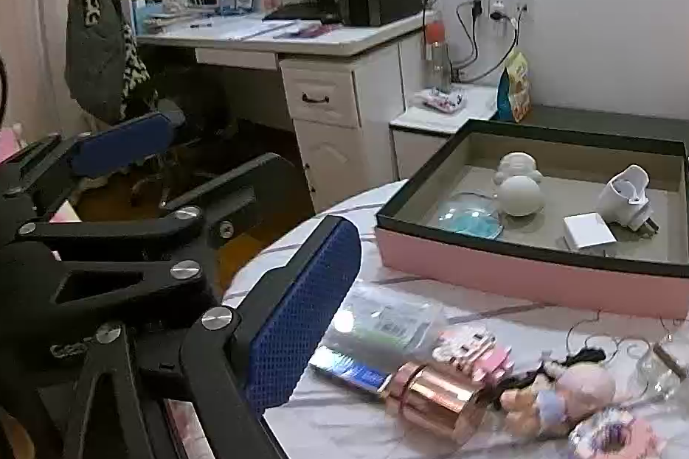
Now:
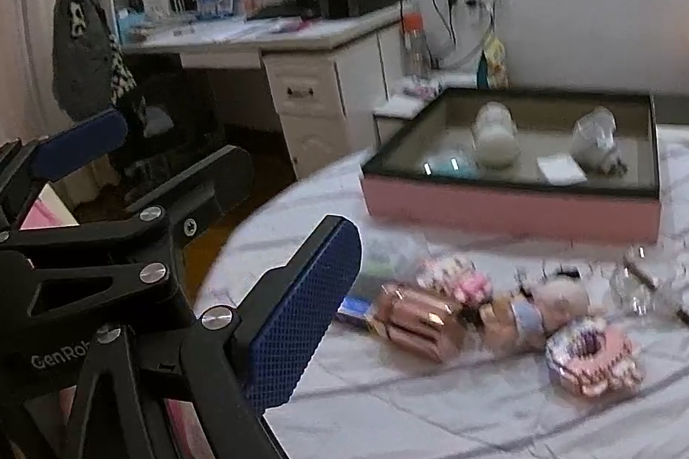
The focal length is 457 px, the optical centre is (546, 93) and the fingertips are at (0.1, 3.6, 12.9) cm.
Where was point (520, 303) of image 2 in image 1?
[543, 392]
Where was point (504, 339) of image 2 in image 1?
[526, 430]
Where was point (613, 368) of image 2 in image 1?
out of view
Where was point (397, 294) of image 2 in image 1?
[414, 376]
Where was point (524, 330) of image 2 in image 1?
[547, 421]
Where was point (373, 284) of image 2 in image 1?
[388, 356]
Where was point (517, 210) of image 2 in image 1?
[542, 277]
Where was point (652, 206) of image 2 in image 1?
[684, 283]
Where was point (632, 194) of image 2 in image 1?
[664, 268]
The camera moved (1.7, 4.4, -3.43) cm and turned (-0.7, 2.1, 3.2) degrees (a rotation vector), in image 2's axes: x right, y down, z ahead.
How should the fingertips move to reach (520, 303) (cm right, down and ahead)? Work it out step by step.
Same point in image 1: (543, 392)
Lens distortion: too large to triangulate
Depth ~ 27.2 cm
Right of the camera ~ -1.7 cm
Down from the camera ~ 13.6 cm
From the fingertips = (right, down, depth) - fingertips = (-1.7, 13.6, 27.2) - (0.1, 3.6, 12.9) = (-1.8, 10.0, 14.3) cm
Between the fingers? no
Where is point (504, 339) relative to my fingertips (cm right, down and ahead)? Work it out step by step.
Same point in image 1: (526, 430)
Lens distortion: too large to triangulate
Depth ~ 25.0 cm
Right of the camera ~ -2.6 cm
Down from the camera ~ 15.1 cm
From the fingertips = (right, down, depth) - fingertips = (-2.6, 15.1, 25.0) - (0.1, 3.6, 12.9) = (-2.7, 11.5, 12.1) cm
Between the fingers? no
